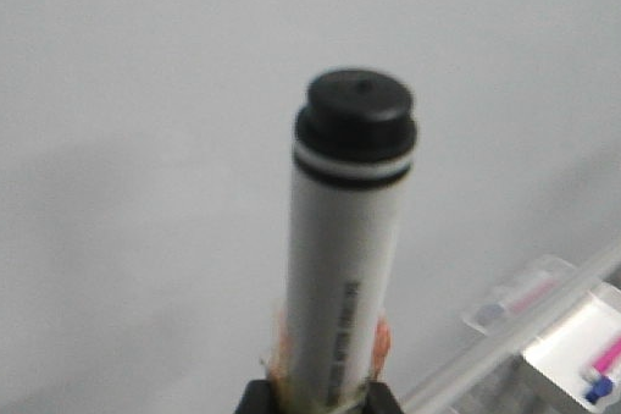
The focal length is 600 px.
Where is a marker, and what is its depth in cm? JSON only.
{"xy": [355, 141], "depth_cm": 6.6}
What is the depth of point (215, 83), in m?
0.123
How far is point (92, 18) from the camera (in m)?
0.098
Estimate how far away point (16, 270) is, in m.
0.116
